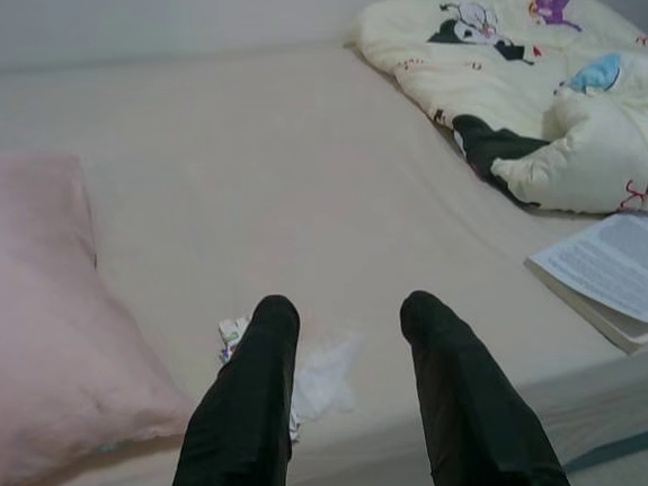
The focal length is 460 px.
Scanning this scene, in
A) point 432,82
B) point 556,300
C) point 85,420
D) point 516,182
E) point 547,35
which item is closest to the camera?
point 85,420

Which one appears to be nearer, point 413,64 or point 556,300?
point 556,300

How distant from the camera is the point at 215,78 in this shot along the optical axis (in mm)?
911

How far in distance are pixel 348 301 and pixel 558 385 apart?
0.751 feet

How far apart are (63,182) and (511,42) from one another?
0.86 metres

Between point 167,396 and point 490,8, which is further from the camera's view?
point 490,8

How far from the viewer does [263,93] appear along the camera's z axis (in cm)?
86.5

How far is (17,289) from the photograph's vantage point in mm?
374

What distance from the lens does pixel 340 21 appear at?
1.02 meters

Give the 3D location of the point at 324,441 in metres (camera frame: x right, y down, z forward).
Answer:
(0.000, 0.180, 0.415)

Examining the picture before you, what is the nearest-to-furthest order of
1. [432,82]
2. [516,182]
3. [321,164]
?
[516,182] → [321,164] → [432,82]

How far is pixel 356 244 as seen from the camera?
0.58 meters

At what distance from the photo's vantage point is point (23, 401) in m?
0.34

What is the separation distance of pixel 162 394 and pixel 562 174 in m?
0.52

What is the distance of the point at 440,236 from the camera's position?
0.59 metres

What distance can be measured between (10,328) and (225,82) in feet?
2.18

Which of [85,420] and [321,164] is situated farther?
[321,164]

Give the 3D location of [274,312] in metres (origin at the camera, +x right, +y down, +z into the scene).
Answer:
(-0.010, 0.015, 0.096)

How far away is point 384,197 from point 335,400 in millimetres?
309

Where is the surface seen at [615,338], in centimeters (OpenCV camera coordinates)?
(30.3, 9.9, 47.8)

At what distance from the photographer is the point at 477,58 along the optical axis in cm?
85.7

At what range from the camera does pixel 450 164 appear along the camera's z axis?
704mm

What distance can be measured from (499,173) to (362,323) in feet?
1.02
